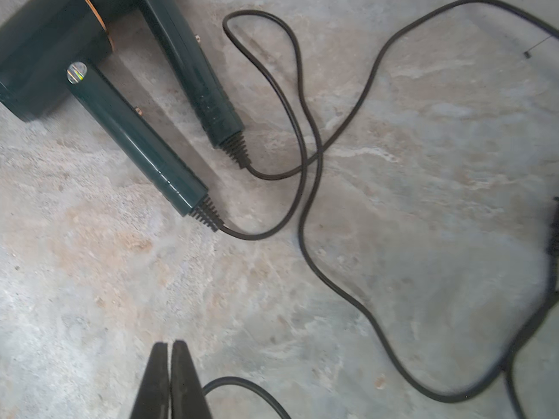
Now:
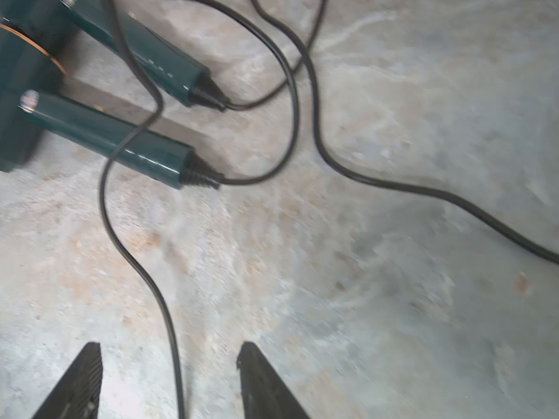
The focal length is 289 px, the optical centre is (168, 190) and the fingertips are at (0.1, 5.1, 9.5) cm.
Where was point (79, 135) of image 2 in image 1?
[112, 128]
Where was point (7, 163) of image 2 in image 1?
[28, 114]
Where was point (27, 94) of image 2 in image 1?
[76, 65]
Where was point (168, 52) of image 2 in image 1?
[218, 97]
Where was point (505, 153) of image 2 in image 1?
[409, 295]
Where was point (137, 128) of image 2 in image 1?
[167, 149]
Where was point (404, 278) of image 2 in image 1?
[315, 351]
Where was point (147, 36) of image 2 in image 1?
[204, 68]
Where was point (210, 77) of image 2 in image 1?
[242, 134]
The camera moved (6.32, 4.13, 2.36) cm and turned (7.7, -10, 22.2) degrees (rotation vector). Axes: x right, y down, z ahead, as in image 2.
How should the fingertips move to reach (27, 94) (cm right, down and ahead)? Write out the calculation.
Match in image 1: (76, 65)
Lens distortion: small
With the camera's turn undone = (76, 65) rotated by (-7.7, 10, -22.2) degrees = (101, 143)
Shift in x = 101 - 27 = 74 px
Pixels from centre = 101 - 168 = -67 px
Depth = (focal length * move right - pixels from centre * move ahead) / shift = (289 * 6.32 - (-67) * 2.36) / 74 = (1826.48 - (-158.12)) / 74 = 1984.6 / 74 = 26.8 cm
Right of the camera ~ -13.1 cm
Down from the camera ~ -8.3 cm
From the fingertips = (right, down, depth) - fingertips = (-13.1, -8.3, 26.8) - (0.1, 5.1, 9.5) = (-13.2, -13.4, 17.3) cm
Between the fingers? no
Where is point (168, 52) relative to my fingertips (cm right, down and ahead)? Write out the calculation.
Match in image 1: (218, 97)
Lens distortion: small
With the camera's turn undone = (218, 97) rotated by (-7.7, 10, -22.2) degrees = (236, 114)
Shift in x = 236 - 168 = 68 px
Pixels from centre = 236 - 168 = 68 px
Depth = (focal length * move right - pixels from centre * move ahead) / shift = (289 * 6.32 - 68 * 2.36) / 68 = (1826.48 - 160.48) / 68 = 1666 / 68 = 24.5 cm
Right of the camera ~ 0.1 cm
Down from the camera ~ -11.0 cm
From the fingertips = (right, down, depth) - fingertips = (0.1, -11.0, 24.5) - (0.1, 5.1, 9.5) = (0.0, -16.1, 15.0) cm
Between the fingers? no
